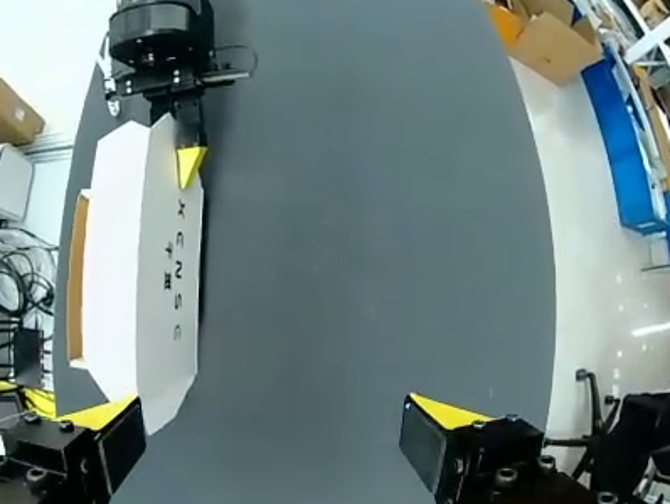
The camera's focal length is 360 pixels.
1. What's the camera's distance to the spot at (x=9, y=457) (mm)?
45 mm or so.
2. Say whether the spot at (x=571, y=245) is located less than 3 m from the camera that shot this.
Yes
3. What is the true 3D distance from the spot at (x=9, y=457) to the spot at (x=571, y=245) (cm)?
Roughly 189.3 cm in a straight line.
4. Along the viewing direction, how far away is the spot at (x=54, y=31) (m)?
It's about 1.105 m away.
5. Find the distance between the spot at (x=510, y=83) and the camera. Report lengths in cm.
The depth is 54.0 cm.
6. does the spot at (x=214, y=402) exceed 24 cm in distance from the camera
Yes
